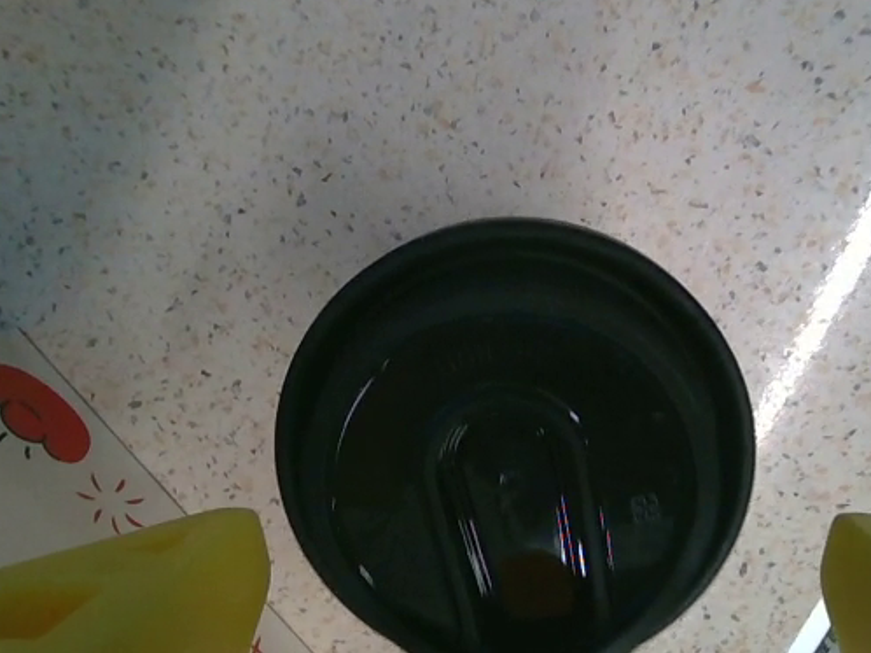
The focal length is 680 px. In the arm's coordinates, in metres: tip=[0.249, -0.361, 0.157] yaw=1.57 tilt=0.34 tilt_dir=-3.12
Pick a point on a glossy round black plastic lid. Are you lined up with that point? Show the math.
Glossy round black plastic lid: at (516, 443)
Going straight down, the gripper lands at: (544, 479)
Error right in the image ≈ -0.005 m
Error up in the image ≈ 0.007 m
Image right, in the arm's axes = (cos(yaw), sin(yaw)) = (cos(1.57), sin(1.57)) = (0.001, 1.000)
Image up, in the arm's axes = (-sin(yaw), cos(yaw)) = (-1.000, 0.001)
Move = error right · image right + error up · image up = -0.005 · (0.001, 1.000) + 0.007 · (-1.000, 0.001) = (-0.007, -0.005) m
New position = tip + move = (0.249, -0.361) + (-0.007, -0.005) = (0.242, -0.366) m
Length of the move = √((-0.007)² + (-0.005)²) = 0.009 m
Lined up (within 0.02 m)? 0.009 < 0.02, so yes
